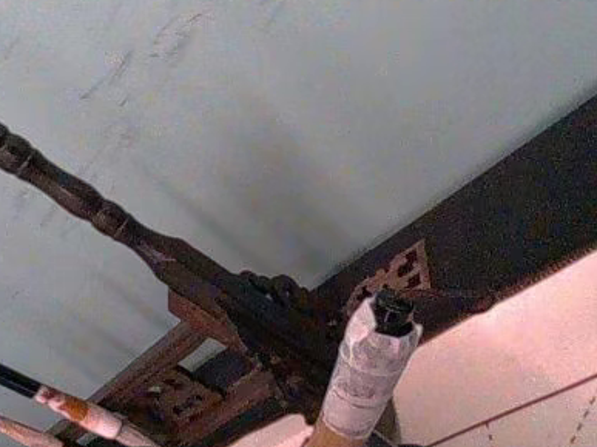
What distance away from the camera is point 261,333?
0.25 m

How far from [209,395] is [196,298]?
73 millimetres

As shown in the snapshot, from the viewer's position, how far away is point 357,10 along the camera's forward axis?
0.968 feet

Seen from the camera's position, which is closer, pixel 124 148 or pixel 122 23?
pixel 122 23

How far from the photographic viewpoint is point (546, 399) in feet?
0.78

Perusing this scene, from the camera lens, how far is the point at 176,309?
24.8 cm

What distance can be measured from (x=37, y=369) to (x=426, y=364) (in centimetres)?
33.6

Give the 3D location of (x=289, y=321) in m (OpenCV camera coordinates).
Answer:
(-0.004, 0.043, 0.267)

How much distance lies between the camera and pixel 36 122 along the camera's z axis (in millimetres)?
328

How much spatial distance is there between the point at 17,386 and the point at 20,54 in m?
0.17

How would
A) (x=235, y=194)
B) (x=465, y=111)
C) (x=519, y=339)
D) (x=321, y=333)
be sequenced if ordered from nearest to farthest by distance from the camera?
(x=519, y=339)
(x=321, y=333)
(x=465, y=111)
(x=235, y=194)

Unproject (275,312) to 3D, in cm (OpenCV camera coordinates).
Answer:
(-1.0, 3.9, 26.2)

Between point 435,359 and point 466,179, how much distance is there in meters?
0.12

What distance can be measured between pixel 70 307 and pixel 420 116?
0.28 meters

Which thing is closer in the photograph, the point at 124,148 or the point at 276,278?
the point at 276,278

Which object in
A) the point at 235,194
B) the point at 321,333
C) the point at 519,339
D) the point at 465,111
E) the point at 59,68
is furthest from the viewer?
the point at 235,194

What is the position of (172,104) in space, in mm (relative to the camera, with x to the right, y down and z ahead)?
(-67, -63, 323)

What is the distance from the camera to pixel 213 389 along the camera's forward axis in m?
0.29

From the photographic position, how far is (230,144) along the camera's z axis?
1.116 ft

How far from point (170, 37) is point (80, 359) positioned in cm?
28.4

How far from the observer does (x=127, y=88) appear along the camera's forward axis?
1.038 ft

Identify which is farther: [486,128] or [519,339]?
[486,128]

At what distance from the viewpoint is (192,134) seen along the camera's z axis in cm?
33.5
